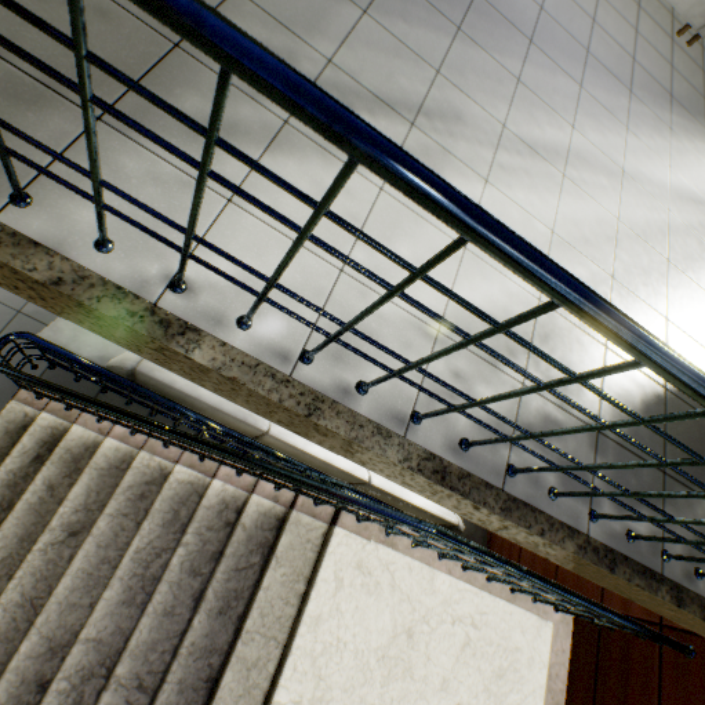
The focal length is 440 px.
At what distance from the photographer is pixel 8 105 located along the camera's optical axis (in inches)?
55.6

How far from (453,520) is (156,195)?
4022mm

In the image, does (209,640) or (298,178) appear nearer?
(298,178)

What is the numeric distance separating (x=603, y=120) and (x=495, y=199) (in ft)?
5.16

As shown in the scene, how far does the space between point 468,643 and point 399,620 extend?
642 mm

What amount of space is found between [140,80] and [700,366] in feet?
11.1

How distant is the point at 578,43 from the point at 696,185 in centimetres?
149

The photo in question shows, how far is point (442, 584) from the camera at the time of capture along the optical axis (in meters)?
3.52

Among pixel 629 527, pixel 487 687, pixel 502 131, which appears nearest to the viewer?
pixel 629 527

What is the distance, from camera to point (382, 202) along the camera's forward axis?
197 centimetres

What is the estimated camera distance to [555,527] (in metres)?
1.90

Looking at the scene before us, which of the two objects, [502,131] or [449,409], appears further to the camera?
[502,131]

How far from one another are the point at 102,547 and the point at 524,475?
3.12 m

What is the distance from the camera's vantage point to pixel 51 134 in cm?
145

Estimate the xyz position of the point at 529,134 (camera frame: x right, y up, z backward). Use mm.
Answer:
(1096, 1354, -2621)

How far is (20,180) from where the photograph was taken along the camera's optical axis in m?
1.37

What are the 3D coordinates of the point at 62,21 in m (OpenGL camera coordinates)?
(-1.04, 1.20, -1.56)

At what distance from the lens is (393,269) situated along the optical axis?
1.90 metres

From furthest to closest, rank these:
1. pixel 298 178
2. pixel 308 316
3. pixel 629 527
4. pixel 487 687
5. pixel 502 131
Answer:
pixel 487 687
pixel 502 131
pixel 629 527
pixel 298 178
pixel 308 316

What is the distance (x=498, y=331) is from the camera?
103 cm

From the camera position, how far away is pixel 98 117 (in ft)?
5.00

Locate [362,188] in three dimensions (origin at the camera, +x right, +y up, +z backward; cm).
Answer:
(5, 74, -194)

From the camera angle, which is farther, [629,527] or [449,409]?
[629,527]
